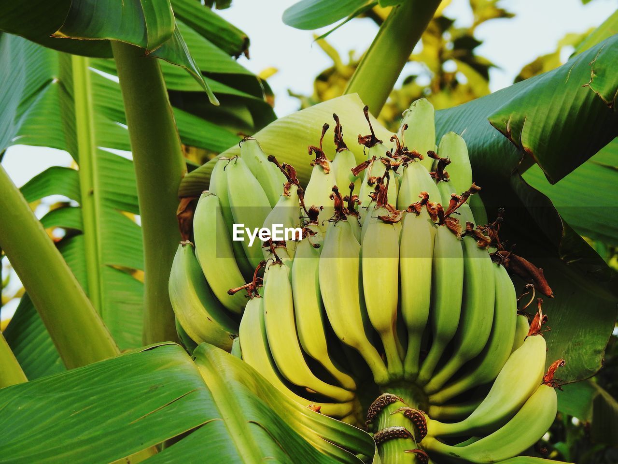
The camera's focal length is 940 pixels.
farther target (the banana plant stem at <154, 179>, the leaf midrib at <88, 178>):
the leaf midrib
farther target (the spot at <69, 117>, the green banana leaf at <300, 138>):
the spot at <69, 117>
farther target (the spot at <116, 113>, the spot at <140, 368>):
the spot at <116, 113>
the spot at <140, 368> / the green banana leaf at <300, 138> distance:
33.9 cm
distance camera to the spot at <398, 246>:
77.6 cm
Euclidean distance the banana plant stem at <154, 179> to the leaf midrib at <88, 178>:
31.2 cm
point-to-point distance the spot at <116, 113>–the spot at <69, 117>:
6.2 cm
